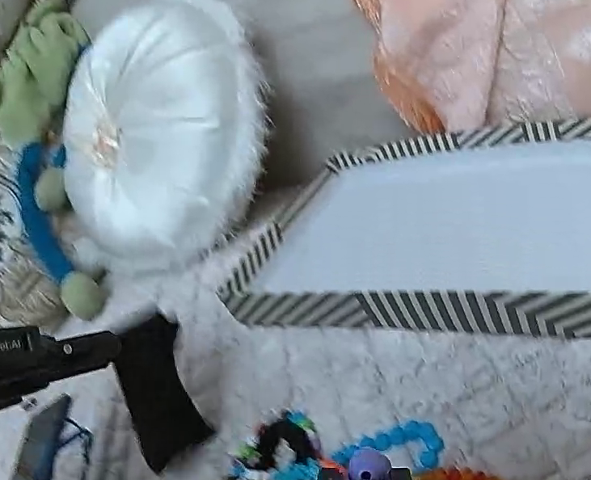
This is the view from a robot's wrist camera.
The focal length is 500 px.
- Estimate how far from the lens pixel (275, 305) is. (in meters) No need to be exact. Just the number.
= 0.38
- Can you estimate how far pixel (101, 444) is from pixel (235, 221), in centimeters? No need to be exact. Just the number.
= 29
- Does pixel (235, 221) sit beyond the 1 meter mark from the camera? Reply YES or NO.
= NO
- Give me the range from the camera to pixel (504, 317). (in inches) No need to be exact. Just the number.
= 10
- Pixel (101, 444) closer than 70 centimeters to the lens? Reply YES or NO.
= YES
